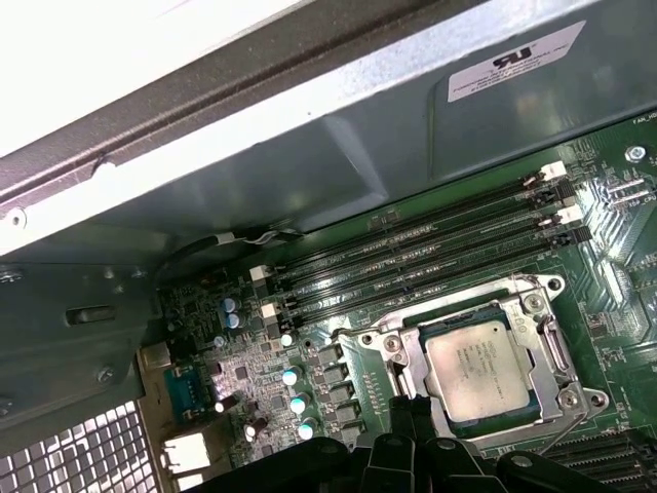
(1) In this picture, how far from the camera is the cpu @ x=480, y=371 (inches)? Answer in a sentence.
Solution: In this image, the depth of the cpu @ x=480, y=371 is roughly 7.5in.
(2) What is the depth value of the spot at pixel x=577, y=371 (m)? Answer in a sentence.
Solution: The spot at pixel x=577, y=371 sits 0.187m from the camera.
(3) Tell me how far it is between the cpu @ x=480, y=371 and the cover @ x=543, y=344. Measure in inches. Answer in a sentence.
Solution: The 3D distance between the cpu @ x=480, y=371 and the cover @ x=543, y=344 comes to 1.2in.
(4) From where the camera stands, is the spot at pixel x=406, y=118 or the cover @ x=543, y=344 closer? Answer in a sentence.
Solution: When the spot at pixel x=406, y=118 and the cover @ x=543, y=344 are compared by distance to the camera, the closer is the spot at pixel x=406, y=118.
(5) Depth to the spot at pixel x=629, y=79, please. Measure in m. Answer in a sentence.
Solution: The distance between the lens and the spot at pixel x=629, y=79 is 0.137m.
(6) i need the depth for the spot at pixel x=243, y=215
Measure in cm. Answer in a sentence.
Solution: The range from the camera to the spot at pixel x=243, y=215 is 16.4cm.
